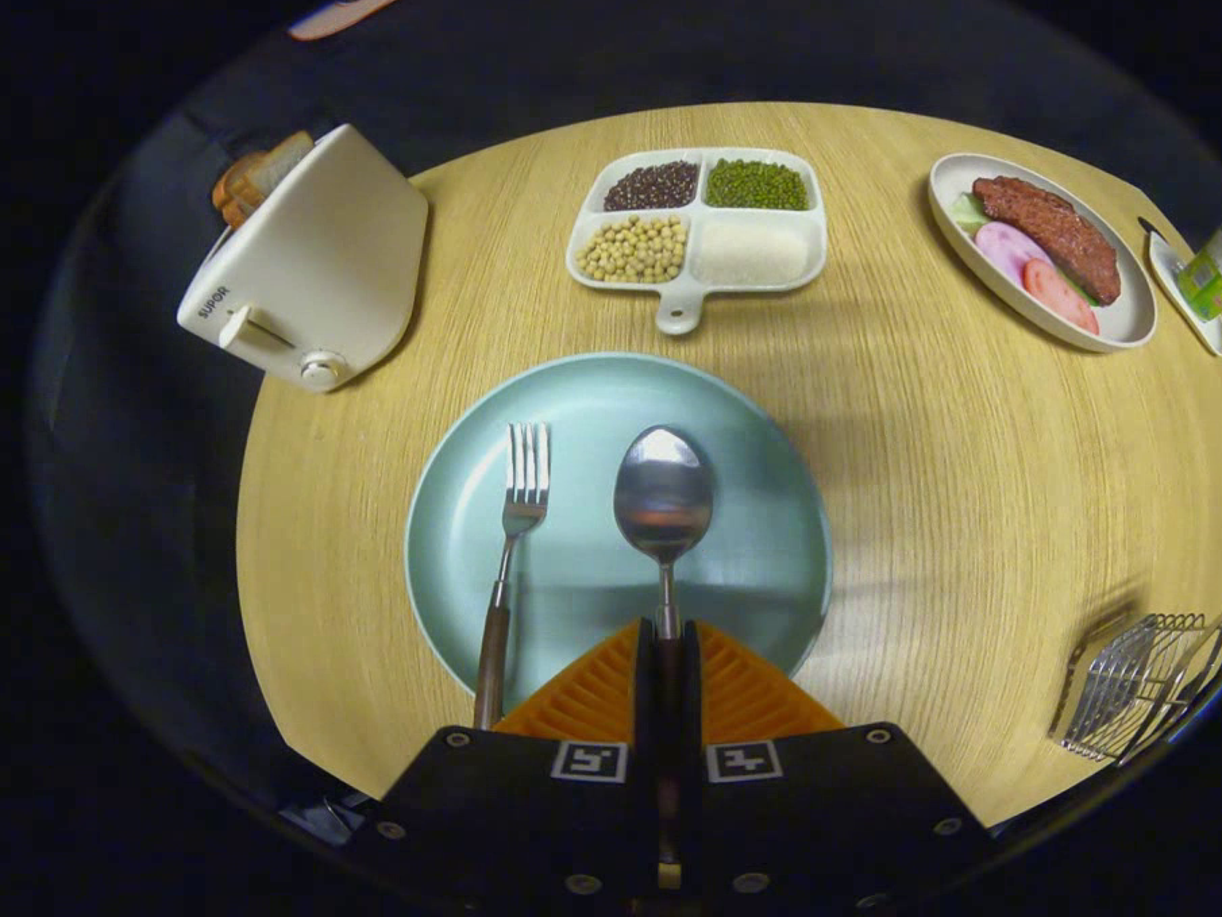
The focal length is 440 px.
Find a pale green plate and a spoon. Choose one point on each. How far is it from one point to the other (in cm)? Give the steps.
Pale green plate: at (739, 553), depth ≈ 19.2 cm
Spoon: at (665, 499), depth ≈ 18.1 cm
Offset in the image plane ≈ 4.5 cm
Depth offset = 19.2 - 18.1 = 1.1 cm
Total distance = √(offset in the image plane² + depth offset²) = √(4.5² + 1.1²) = 4.6 cm
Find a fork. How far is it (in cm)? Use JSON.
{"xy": [508, 566], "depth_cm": 19.6}
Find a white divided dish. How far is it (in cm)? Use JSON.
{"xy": [697, 261], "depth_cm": 23.6}
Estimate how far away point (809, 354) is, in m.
0.223
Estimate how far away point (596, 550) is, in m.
0.207
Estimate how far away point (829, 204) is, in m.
0.253
